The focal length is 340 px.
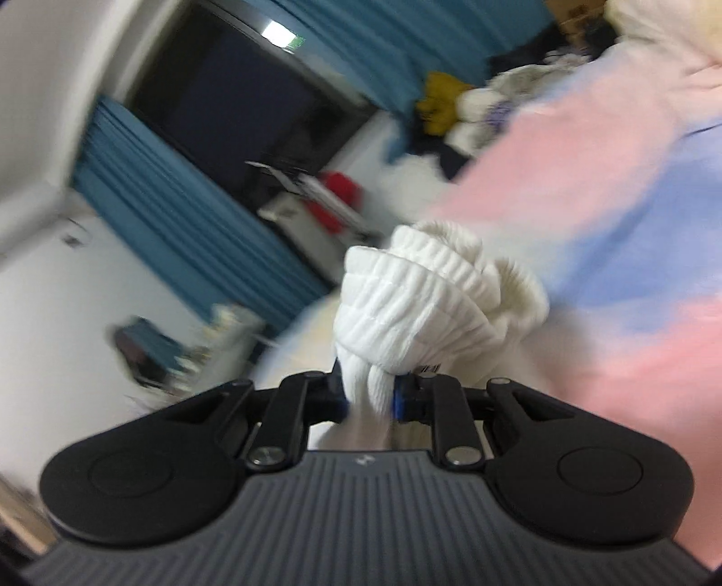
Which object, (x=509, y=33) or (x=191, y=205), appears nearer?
(x=509, y=33)

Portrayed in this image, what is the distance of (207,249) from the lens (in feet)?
6.483

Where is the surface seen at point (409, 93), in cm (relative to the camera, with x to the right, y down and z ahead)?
(19.4, -88.4, 137.7)

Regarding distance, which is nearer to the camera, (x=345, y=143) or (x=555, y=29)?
(x=555, y=29)

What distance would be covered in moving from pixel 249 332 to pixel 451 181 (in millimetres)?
1438

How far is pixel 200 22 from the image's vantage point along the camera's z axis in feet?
4.667

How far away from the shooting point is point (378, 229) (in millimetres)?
1830

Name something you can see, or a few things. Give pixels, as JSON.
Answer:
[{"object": "white garment", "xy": [420, 307]}]

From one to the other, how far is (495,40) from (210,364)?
220.2cm

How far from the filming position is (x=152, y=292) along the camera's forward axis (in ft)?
6.630

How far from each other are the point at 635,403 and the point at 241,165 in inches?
84.53

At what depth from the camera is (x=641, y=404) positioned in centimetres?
16.5

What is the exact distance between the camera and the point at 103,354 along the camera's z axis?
1.455 metres

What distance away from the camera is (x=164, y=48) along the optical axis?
1.501 meters

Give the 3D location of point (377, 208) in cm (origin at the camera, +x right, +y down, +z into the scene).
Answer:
(5.2, -40.4, 178.9)

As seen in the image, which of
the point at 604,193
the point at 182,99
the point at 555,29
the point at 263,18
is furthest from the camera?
the point at 182,99

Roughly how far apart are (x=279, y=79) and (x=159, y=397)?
193.3 cm

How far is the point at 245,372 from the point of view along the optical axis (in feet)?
7.125
